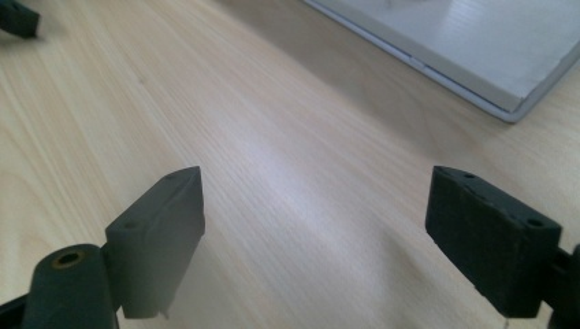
What is the distance between the camera and point 378,230? (in mm) Tell me briefly.
Its depth is about 123 mm.
Tell me if point 69,23 is nearer to the camera than 500 mm. Reply YES or NO.
YES
What depth would a depth sensor at the camera report for point 339,288? (in mm) Tell me briefly.
112 mm or so.
whether point 490,156 is farther from the viewer than point 88,48
Reply YES or NO.
NO
distance camera point 162,184
(in mm) Tell me briefly.
Roughly 84 mm from the viewpoint.
In this picture, how far from the camera is point 491,207? (in mm) Tell me briefly.
Its depth is about 72 mm.
Using depth, how far is point 490,156 from point 491,207? (in mm) Tell me briefly.
Looks like 85 mm.
